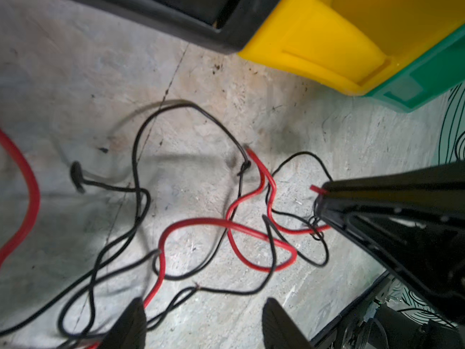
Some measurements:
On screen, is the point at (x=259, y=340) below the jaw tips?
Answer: yes
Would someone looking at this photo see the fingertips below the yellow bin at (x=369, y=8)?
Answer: yes
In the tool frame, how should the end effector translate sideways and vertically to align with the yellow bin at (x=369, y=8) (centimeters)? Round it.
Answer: right: 11cm / up: 11cm
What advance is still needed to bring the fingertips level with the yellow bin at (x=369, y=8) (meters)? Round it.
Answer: about 0.12m
